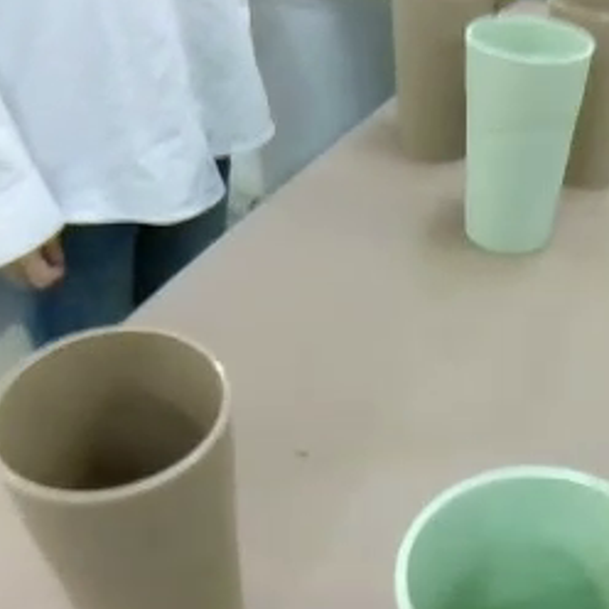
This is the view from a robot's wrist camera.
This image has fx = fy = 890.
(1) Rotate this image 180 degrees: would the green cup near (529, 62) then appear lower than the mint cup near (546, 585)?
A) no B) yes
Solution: B) yes
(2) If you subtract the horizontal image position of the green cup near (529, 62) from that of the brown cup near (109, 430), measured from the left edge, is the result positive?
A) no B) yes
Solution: A) no
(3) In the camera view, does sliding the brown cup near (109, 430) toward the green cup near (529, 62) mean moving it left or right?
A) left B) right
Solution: B) right
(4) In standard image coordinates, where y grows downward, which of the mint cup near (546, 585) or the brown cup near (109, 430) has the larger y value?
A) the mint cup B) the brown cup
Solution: A) the mint cup
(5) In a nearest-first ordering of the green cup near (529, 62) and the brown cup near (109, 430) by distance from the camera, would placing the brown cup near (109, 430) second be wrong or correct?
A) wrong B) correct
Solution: A) wrong
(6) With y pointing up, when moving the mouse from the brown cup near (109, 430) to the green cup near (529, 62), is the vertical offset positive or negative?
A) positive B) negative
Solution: A) positive
